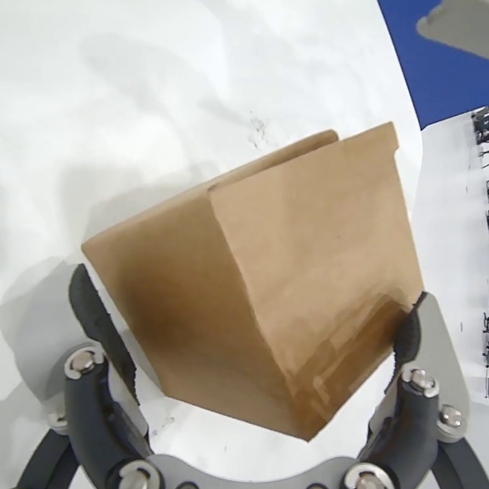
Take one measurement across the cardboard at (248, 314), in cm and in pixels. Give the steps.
Real size ~ 12.1 cm
Endpoints: (150, 362), (411, 235)
Size in the image = sqrt((411 - 150)**2 + (362 - 235)**2) = 290 px
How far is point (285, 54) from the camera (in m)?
0.24
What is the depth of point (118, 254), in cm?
11.0
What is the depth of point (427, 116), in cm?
100.4
